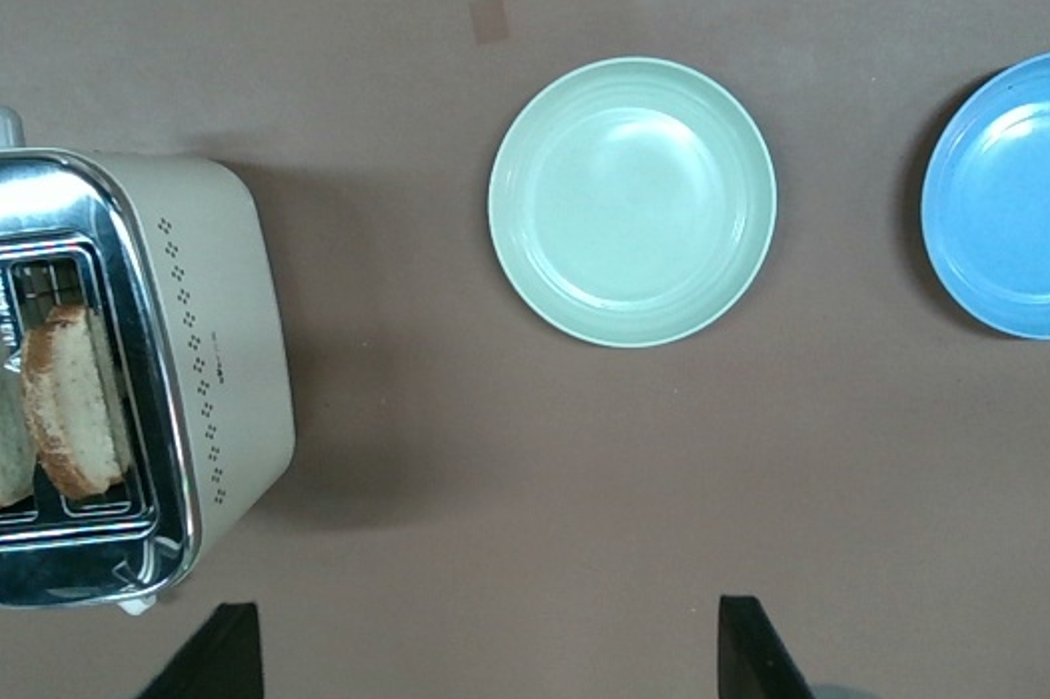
### Let me check the distance from the toaster at pixel (14, 230) to the blue plate at pixel (1049, 190). Report lengths in millimeters.
The distance is about 641 millimetres.

### I'm wondering whether the mint-green plate at pixel (631, 194) is less wide than 290 millimetres. Write 1 for yes and 0 for no.
1

